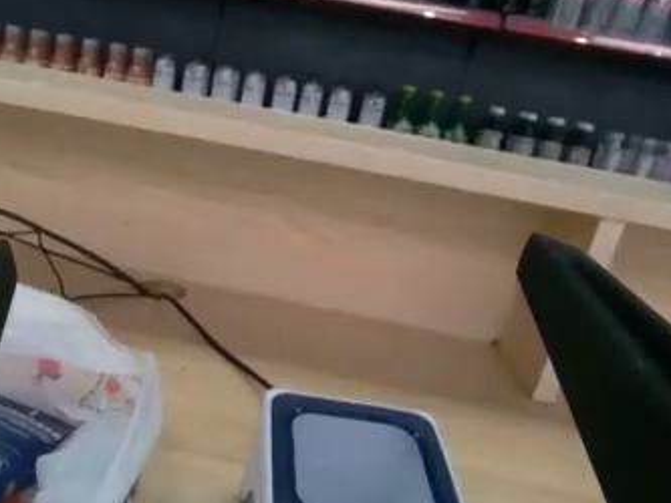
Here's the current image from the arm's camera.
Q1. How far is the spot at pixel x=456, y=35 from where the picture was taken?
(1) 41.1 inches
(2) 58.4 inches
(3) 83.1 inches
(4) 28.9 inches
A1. 3

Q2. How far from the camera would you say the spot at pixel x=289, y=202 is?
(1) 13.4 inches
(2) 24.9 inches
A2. 2

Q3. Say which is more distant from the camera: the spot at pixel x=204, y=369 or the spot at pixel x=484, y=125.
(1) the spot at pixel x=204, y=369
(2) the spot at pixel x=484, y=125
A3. 2

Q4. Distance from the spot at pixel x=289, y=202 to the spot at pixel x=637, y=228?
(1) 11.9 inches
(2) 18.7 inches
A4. 1

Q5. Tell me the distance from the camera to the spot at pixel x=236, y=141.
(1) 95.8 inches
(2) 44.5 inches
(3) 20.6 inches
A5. 3

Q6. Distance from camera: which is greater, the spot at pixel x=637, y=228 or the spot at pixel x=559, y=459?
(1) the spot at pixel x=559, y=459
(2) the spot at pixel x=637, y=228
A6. 2

